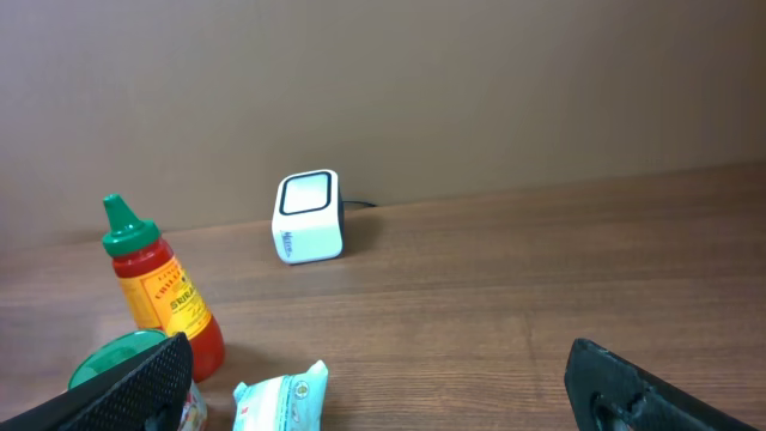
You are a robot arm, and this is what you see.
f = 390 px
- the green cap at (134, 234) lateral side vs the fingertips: Left
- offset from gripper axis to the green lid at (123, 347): Left 19 cm; down 13 cm
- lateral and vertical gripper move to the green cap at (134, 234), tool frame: Left 19 cm; down 7 cm
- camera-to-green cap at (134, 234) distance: 30 cm
